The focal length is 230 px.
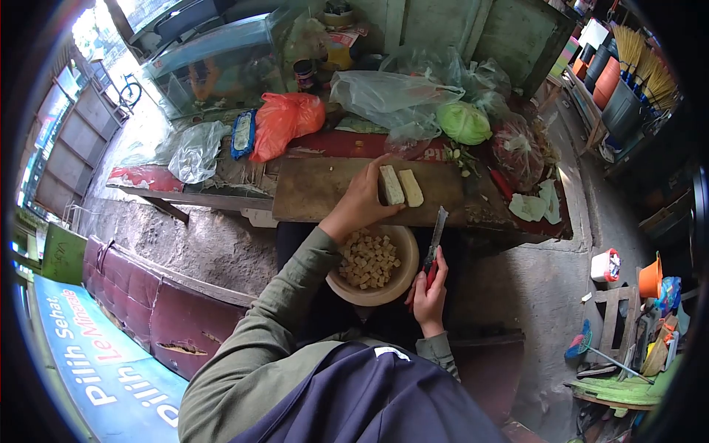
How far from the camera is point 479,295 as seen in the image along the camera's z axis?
1054 mm

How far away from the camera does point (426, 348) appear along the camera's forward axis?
0.390 metres

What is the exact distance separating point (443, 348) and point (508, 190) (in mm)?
429

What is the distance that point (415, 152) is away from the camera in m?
0.529

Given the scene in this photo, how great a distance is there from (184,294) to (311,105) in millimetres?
797

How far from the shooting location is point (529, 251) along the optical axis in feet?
3.729

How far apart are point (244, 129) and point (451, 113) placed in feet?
1.779

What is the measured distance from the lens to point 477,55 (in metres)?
0.594

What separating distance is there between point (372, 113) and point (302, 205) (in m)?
0.296

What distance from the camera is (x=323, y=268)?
0.396 meters

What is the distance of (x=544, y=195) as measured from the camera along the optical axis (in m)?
0.504

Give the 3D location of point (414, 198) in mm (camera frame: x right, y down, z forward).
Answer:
(111, -53, 461)

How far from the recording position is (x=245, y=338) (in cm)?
26.0

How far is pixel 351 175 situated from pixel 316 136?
0.171 meters

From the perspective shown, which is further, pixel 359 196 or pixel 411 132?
pixel 411 132

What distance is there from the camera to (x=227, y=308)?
0.671 m

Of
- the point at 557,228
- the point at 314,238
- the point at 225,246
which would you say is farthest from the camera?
the point at 225,246

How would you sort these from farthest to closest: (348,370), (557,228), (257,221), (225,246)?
1. (225,246)
2. (257,221)
3. (557,228)
4. (348,370)

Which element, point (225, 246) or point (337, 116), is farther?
point (225, 246)

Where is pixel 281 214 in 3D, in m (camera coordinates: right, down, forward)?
(-0.170, -0.021, 0.464)

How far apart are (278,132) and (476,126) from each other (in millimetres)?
489

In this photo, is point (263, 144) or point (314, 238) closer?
point (314, 238)

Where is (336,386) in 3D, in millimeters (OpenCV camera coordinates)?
(-25, 165, 187)
